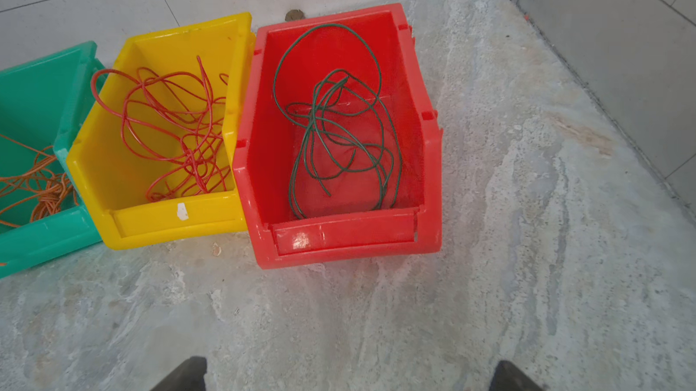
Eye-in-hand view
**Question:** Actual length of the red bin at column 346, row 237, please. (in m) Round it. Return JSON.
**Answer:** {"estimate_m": 0.19}

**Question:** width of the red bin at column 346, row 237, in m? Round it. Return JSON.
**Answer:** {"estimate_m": 0.13}

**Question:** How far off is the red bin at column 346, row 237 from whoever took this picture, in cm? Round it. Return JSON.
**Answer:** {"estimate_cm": 19}

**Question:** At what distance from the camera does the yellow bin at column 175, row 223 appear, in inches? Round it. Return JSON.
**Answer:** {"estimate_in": 9}

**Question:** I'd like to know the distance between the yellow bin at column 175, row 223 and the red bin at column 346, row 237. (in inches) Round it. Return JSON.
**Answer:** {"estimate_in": 5}

